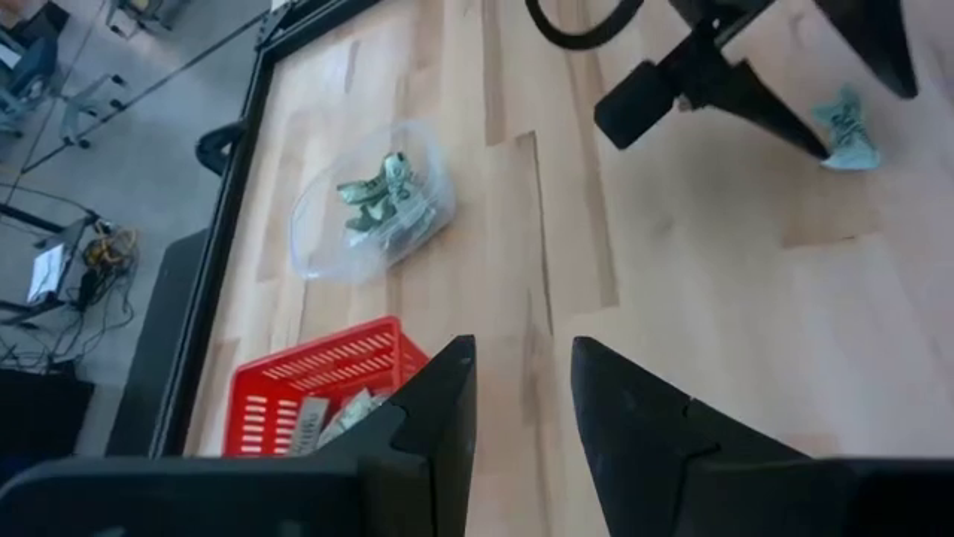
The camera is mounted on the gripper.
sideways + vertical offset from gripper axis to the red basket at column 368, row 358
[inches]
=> 3.5 in to the left; 4.4 in down.
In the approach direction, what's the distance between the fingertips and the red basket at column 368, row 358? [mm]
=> 195 mm.
